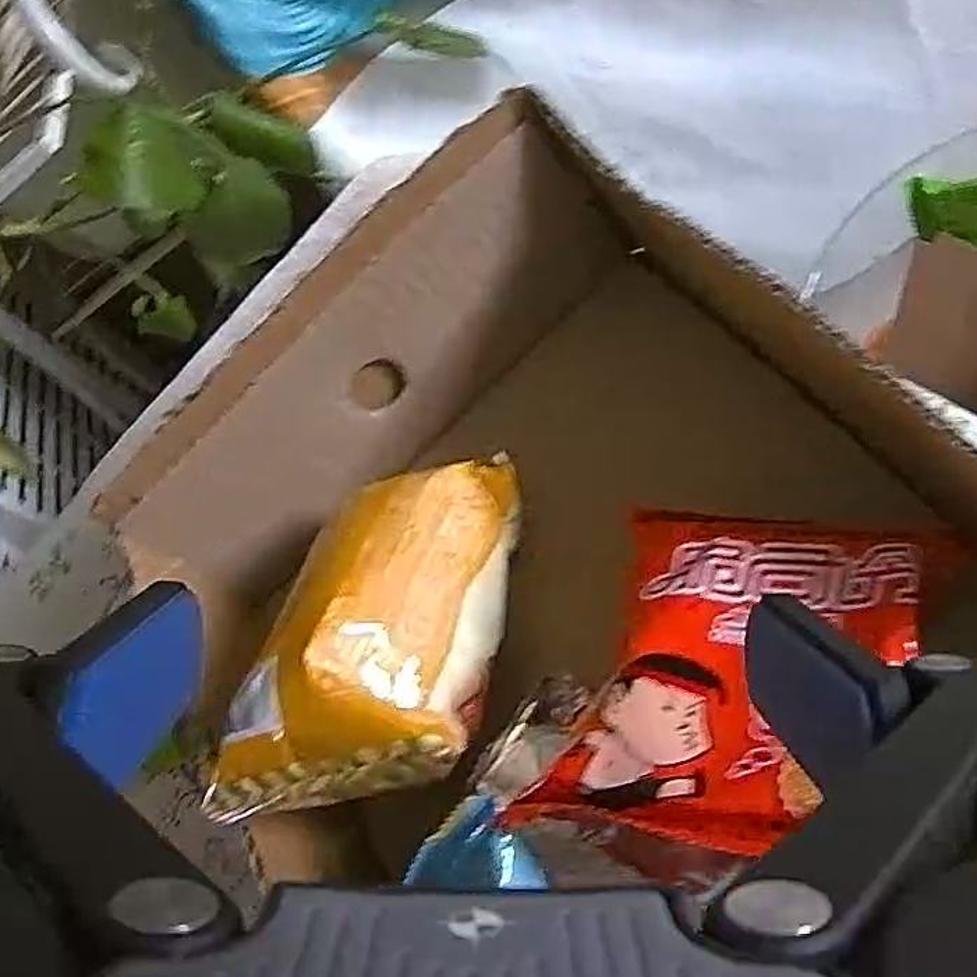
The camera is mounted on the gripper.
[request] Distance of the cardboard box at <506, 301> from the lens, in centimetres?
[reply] 33.3 centimetres
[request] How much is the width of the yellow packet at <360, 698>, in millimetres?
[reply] 54 millimetres
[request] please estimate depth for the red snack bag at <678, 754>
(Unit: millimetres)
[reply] 193 millimetres
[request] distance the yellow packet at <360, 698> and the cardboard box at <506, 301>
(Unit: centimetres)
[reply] 14.6 centimetres
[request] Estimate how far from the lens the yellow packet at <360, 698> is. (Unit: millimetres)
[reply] 230 millimetres
